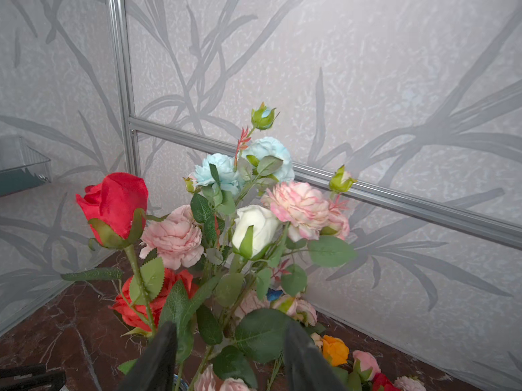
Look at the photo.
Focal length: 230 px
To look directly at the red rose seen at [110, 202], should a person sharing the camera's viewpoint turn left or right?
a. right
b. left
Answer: b
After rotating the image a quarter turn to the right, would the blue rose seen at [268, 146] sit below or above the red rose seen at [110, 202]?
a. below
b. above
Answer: a
